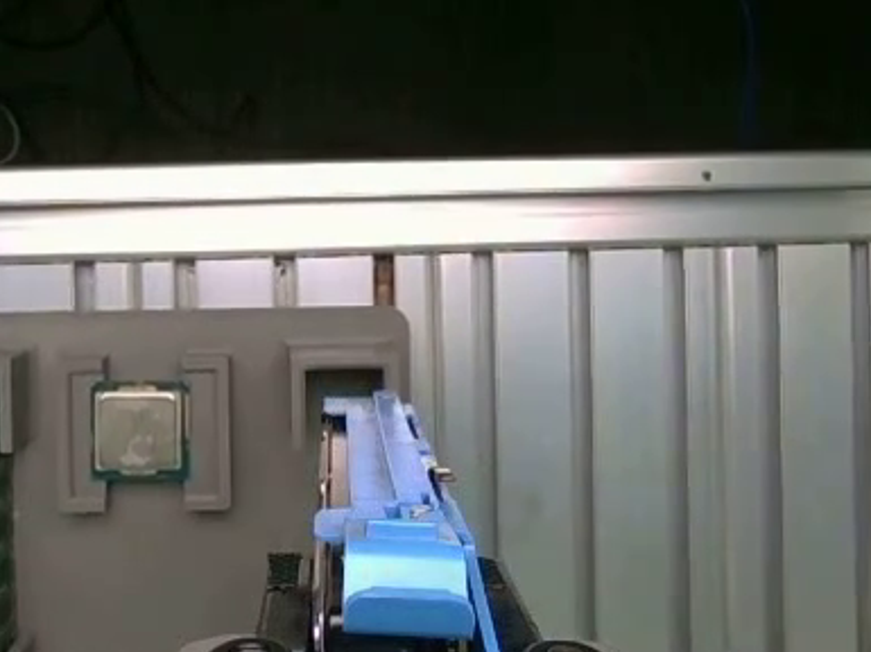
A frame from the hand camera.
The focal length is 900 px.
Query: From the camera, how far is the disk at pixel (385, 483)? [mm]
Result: 168 millimeters
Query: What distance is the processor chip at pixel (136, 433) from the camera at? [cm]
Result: 33.7 centimeters
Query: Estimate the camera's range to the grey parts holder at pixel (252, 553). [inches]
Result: 13.7 inches
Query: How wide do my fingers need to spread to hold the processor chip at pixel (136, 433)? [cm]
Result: 3.6 centimeters
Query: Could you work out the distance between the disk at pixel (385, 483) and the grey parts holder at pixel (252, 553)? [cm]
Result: 20.0 centimeters
